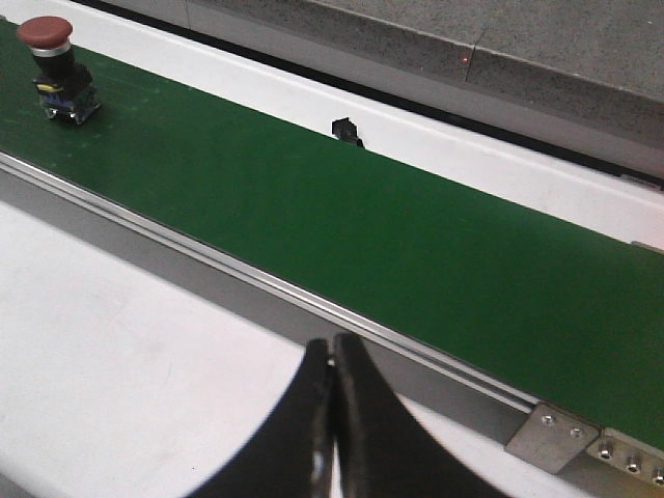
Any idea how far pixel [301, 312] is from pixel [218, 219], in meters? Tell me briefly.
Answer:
Measured point to point, pixel [301, 312] and pixel [218, 219] are 0.092 m apart.
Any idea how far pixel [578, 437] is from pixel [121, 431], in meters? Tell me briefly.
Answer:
Measured point to point, pixel [578, 437] and pixel [121, 431] are 0.268 m apart.
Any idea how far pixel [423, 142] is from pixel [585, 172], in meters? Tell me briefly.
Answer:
Measured point to point, pixel [423, 142] and pixel [585, 172] are 0.162 m apart.
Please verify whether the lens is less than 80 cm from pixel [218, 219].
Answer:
yes
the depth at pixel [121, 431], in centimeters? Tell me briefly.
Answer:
In this image, the depth of pixel [121, 431] is roughly 32.3 cm.
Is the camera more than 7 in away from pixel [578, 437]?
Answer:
yes
